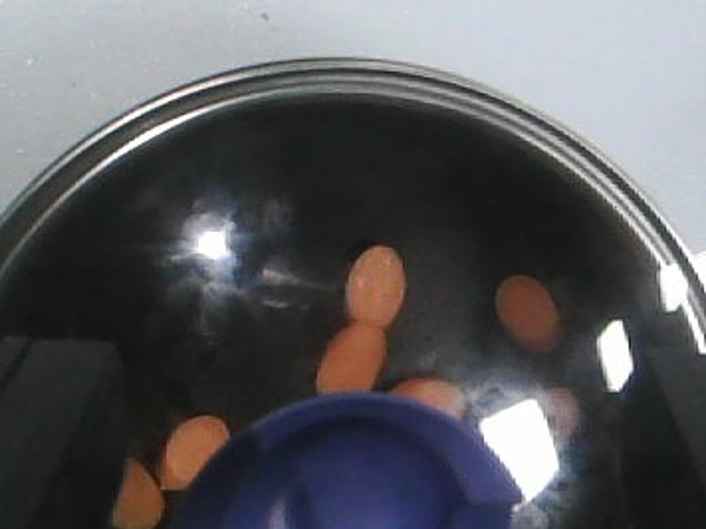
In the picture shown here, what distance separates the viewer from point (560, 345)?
0.279 metres

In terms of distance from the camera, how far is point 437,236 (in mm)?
278

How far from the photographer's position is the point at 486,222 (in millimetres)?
277

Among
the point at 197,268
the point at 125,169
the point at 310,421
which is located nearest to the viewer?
the point at 310,421

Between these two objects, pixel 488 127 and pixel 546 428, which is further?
pixel 546 428

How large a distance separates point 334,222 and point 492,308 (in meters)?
0.052

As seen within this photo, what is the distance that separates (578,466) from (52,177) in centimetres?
16.6

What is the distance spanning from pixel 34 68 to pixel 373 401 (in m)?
0.173

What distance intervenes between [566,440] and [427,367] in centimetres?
4.5

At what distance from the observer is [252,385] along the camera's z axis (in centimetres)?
28.3

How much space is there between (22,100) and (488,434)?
0.164 meters

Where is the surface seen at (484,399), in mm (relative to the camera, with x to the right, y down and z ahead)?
(38, 38, 280)

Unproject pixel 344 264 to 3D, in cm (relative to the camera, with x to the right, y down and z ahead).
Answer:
(-0.3, 0.0, 27.8)

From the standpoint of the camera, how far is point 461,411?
27.8cm

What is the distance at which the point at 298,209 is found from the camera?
276mm

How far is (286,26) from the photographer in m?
0.282

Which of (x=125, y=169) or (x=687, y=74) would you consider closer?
(x=125, y=169)

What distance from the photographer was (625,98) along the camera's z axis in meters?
0.292

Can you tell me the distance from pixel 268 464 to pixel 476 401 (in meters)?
0.134

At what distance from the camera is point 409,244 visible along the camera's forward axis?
0.278 meters

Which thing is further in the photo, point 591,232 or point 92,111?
point 92,111

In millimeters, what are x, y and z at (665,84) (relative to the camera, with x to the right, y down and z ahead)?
(95, -55, 292)

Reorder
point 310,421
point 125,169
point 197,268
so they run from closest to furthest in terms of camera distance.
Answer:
1. point 310,421
2. point 125,169
3. point 197,268
